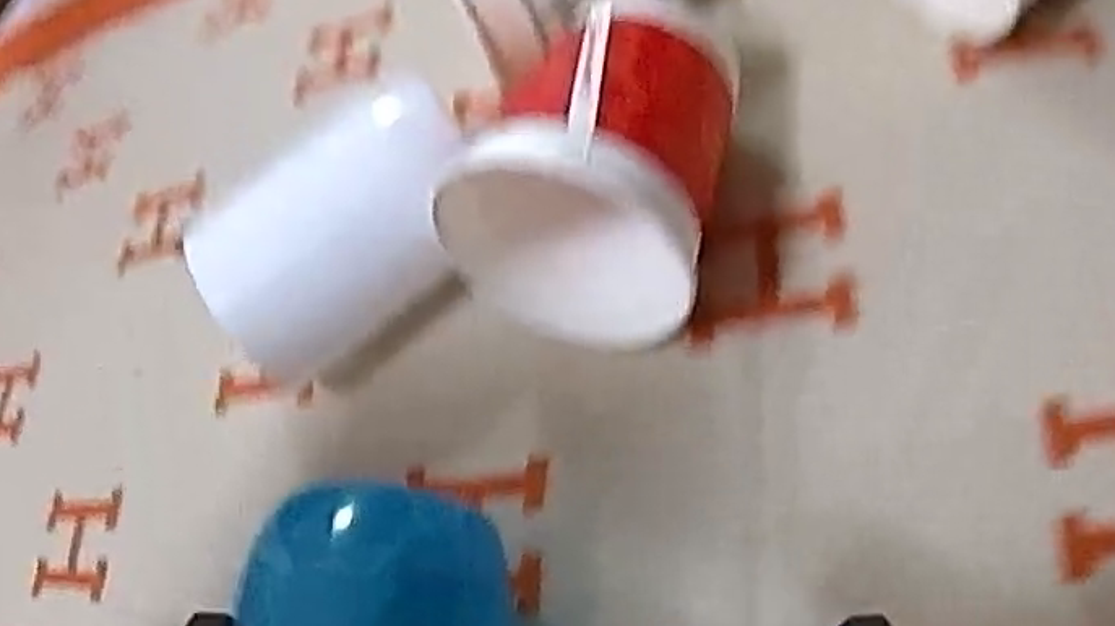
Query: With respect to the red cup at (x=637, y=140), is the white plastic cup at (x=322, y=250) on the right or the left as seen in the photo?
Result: left
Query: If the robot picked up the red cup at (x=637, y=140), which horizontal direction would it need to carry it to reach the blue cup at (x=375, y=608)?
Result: left
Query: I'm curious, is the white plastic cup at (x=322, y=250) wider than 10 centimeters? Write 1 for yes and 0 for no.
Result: 0
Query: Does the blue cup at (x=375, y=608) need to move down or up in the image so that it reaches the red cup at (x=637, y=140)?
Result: up
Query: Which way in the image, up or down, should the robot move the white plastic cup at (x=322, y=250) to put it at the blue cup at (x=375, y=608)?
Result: down
